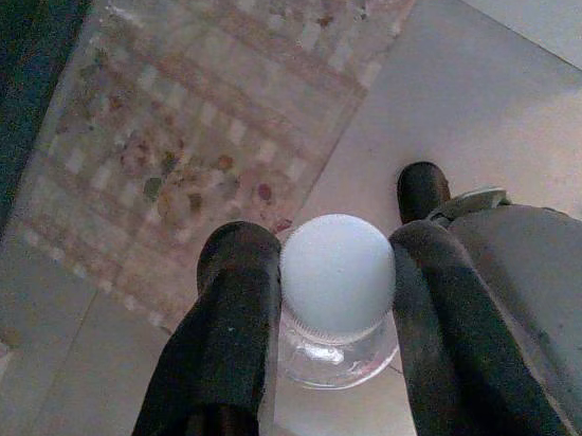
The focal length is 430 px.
Operator: What's the z-distance of the surface at [321, 375] from the camera?
[A] 31.3 cm
[B] 11.7 cm
[C] 51.2 cm
[D] 19.2 cm
Robot: B
Operator: Could you tell me how far apart the surface at [412, 113] and the surface at [38, 319] really are?
[A] 683.6 cm
[B] 151.2 cm
[C] 321.5 cm
[D] 71.1 cm
Robot: D
Operator: Of the two, the surface at [86, 319] and the surface at [507, 166], which is closest to the camera?
[A] the surface at [86, 319]
[B] the surface at [507, 166]
Robot: B
Operator: The surface at [259, 1] closer than 80 cm to the lens?
[A] No
[B] Yes
Robot: B
Operator: Measure the surface at [507, 166] to the surface at [259, 1], straight line.
[A] 40.9 cm
[B] 20.6 cm
Robot: A
